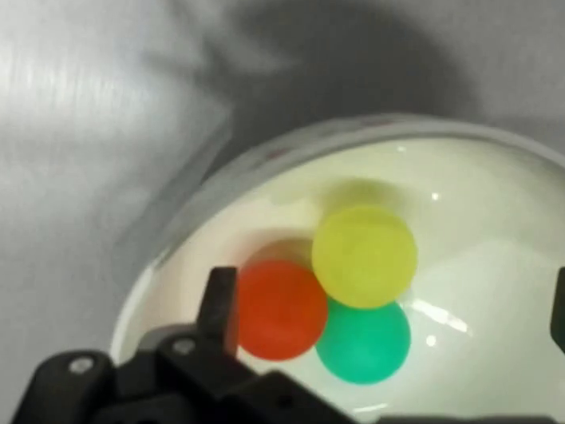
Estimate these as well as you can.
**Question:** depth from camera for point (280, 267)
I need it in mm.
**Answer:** 229

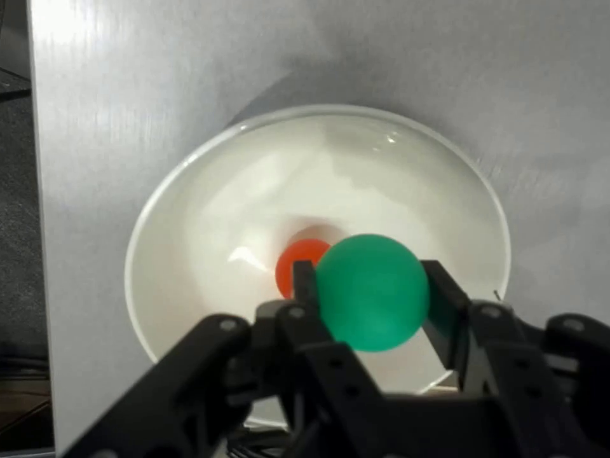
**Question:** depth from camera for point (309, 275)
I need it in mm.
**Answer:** 152

